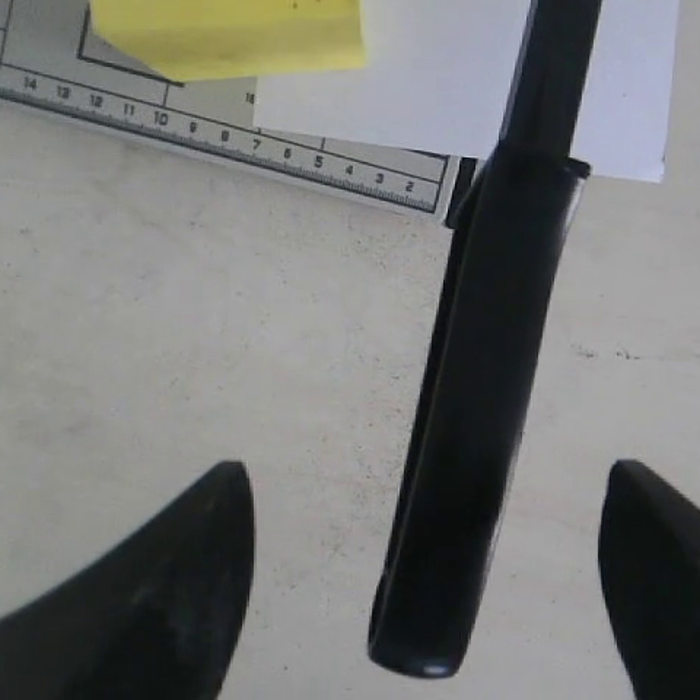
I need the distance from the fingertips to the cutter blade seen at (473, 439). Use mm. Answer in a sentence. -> Distance is 30 millimeters.
